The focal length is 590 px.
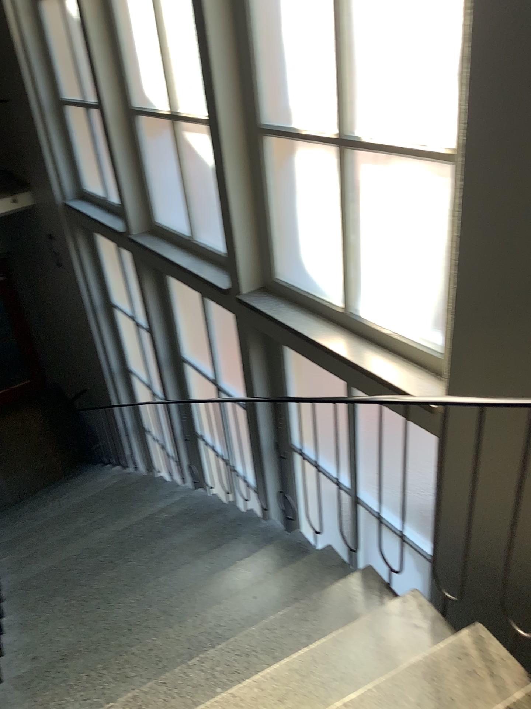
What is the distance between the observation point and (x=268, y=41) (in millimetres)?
2785

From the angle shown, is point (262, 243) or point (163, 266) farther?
point (163, 266)

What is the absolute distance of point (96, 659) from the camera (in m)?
2.58

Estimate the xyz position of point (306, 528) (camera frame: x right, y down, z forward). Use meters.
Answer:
(0.22, 0.95, 3.18)

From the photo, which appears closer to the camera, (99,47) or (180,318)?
(99,47)

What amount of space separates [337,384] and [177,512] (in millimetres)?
1878

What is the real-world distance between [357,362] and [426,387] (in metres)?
0.37

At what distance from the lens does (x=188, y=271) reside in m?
4.01

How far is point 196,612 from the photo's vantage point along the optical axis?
106 inches

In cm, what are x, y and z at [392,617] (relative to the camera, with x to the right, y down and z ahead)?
(45, 95, 212)

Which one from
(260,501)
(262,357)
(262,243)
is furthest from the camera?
(260,501)

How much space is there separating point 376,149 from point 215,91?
41.1 inches

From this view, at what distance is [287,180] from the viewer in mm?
3027

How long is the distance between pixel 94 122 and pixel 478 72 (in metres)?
3.49

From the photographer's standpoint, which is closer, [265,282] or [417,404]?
[417,404]

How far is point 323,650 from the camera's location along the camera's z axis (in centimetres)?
206

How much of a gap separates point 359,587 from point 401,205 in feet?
5.24

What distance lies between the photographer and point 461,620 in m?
2.42

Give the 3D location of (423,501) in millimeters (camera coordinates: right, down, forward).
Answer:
(842, 799, 3168)

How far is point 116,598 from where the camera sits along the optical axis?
3.18 m

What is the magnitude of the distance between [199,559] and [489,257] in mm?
2371

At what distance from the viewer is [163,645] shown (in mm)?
2516

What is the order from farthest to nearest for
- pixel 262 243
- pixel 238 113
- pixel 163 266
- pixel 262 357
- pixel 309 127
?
pixel 163 266 → pixel 262 357 → pixel 262 243 → pixel 238 113 → pixel 309 127
